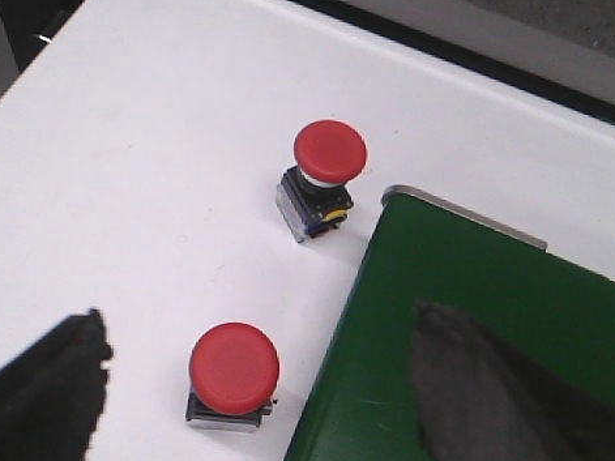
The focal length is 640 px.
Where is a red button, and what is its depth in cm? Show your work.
Location: (234, 363)
Endpoints: (234, 323), (234, 414)
Size in the image = 414 − 323 = 91 px
Actual size ≈ 3.7 cm
Depth = focal length × actual size / size in the image = 640 × 3.7 / 91 = 26.0 cm
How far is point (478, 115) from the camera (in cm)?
44.2
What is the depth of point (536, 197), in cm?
41.3
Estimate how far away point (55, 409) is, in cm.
9.3
